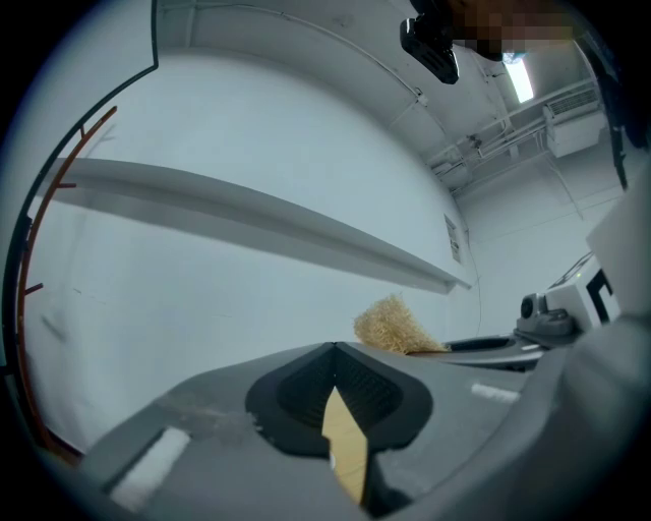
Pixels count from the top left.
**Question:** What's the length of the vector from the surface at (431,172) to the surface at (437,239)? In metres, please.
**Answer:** 1.434 m

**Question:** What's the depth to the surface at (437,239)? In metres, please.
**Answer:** 1.191 m

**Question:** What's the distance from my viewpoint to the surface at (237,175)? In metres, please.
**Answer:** 0.446 m

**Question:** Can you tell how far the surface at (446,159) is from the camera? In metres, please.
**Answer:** 1.664 m

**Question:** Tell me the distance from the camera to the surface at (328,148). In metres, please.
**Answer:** 0.725 m

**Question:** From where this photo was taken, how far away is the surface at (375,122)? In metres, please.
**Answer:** 1.268 m

